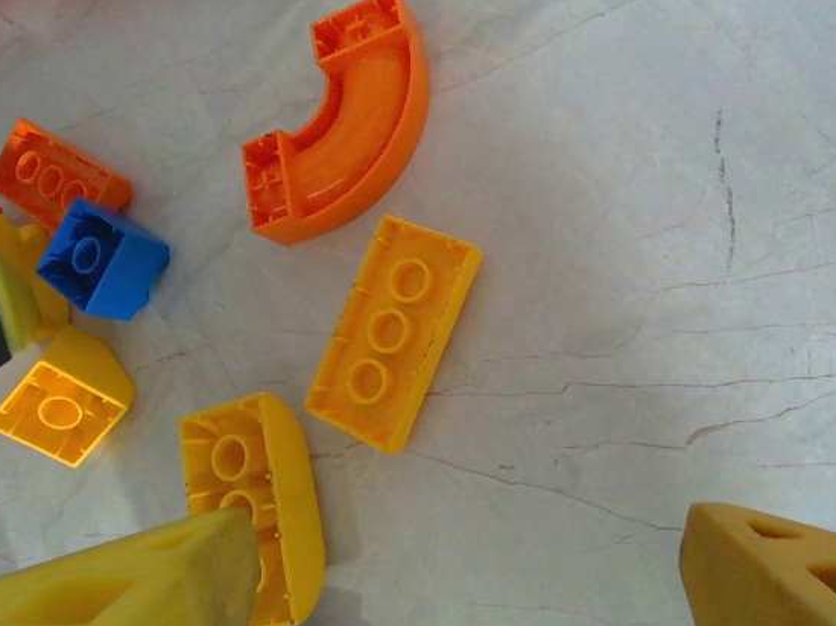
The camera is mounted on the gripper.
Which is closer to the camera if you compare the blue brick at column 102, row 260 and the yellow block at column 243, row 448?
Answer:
Looks like the yellow block.
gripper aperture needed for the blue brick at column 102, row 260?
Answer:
1.5 in or so.
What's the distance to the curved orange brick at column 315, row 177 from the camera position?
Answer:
7.5 in.
